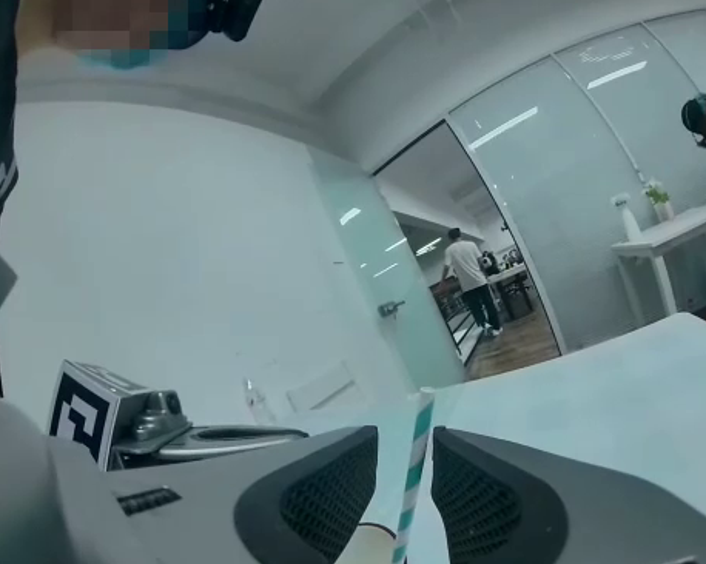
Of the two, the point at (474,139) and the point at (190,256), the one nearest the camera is the point at (190,256).
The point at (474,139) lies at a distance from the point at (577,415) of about 2.0 m.
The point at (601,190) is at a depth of 1.0 m.
